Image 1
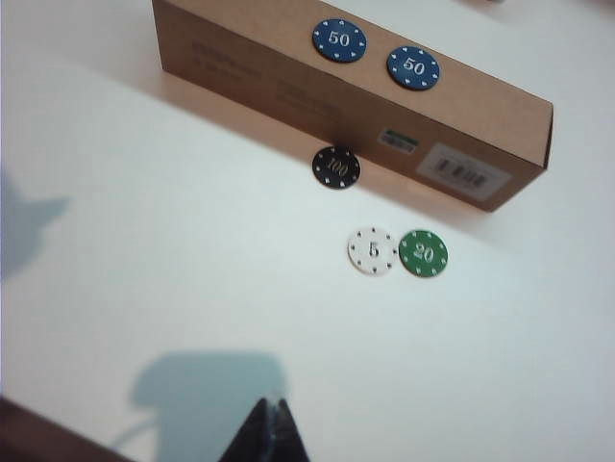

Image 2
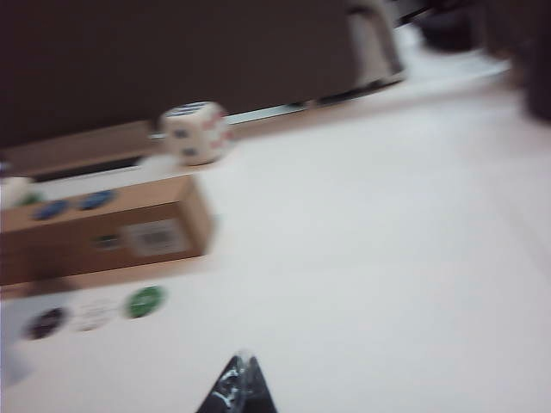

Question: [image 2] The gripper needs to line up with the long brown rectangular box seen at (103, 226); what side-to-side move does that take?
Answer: 0.179 metres to the left

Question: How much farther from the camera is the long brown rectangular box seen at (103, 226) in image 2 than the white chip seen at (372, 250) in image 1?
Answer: 0.081 metres

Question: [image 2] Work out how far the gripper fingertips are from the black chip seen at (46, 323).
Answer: 0.365 metres

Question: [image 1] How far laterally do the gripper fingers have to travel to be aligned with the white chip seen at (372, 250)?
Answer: 0.049 metres to the right

